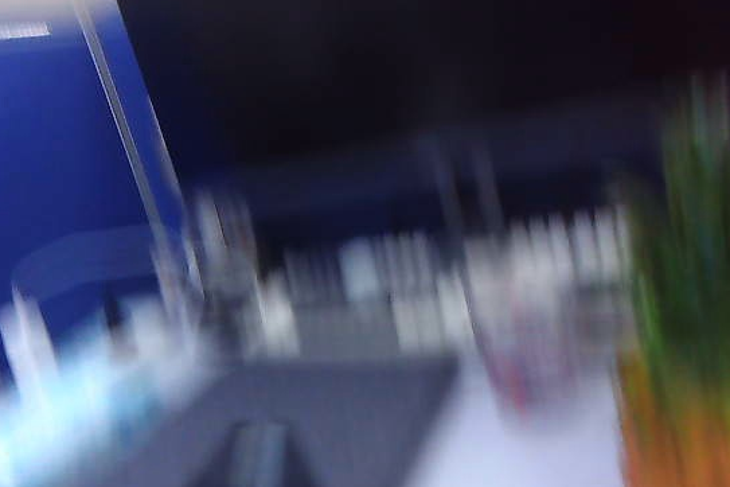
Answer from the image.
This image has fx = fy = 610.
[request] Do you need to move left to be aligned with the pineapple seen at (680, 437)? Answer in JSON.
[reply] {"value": false}
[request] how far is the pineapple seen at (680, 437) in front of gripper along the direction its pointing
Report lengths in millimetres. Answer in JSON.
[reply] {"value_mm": 121}
